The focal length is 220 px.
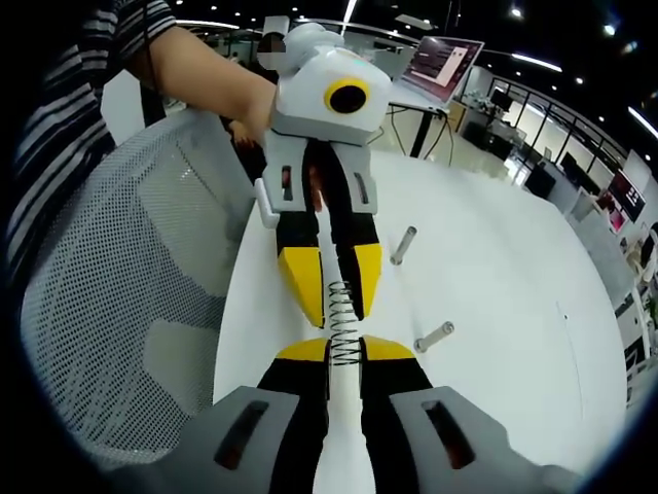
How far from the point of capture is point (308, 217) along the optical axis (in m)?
0.130

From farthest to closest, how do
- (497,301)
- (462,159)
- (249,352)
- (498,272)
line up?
1. (462,159)
2. (498,272)
3. (497,301)
4. (249,352)

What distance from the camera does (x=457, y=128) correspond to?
11.626 feet

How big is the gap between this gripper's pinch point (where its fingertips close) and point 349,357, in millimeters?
10

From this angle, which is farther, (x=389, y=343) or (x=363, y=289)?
(x=363, y=289)

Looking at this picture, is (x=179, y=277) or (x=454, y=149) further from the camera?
(x=454, y=149)

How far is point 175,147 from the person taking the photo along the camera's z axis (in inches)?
6.92

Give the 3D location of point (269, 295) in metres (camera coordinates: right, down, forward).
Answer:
(-0.074, 0.057, 0.222)

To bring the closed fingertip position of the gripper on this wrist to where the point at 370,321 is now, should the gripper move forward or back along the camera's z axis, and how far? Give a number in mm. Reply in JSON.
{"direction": "forward", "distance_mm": 93}

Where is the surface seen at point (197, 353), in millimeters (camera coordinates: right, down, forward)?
(-153, 120, 178)

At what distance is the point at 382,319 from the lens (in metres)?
0.222

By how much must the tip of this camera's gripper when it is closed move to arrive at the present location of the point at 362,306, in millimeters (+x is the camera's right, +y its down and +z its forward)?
(11, -23, 6)

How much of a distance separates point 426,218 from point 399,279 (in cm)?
15.0

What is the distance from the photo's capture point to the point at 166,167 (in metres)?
0.167

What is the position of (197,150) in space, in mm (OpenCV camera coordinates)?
(-175, -115, 211)

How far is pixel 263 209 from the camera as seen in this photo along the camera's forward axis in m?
0.126

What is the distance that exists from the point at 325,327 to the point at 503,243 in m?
0.389

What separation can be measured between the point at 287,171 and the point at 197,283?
0.561ft

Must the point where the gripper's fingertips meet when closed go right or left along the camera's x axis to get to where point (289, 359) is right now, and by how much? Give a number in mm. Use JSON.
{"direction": "left", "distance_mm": 25}

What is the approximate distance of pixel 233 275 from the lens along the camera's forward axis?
23.0 centimetres

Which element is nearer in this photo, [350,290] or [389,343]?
[389,343]

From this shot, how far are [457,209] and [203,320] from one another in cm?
47.1

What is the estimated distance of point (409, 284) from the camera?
0.258 meters

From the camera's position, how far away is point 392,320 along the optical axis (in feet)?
0.728

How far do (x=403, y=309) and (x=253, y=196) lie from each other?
280mm

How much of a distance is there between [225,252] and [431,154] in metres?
3.029

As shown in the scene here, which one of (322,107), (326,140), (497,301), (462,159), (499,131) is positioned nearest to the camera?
(322,107)
